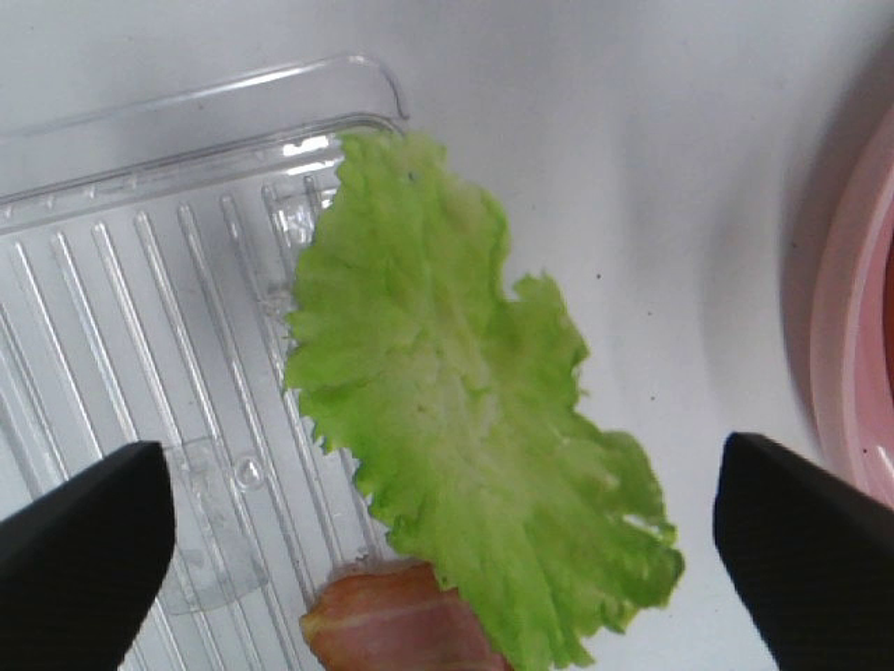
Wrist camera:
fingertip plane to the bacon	5.6 cm
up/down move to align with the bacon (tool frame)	8.6 cm down
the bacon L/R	left
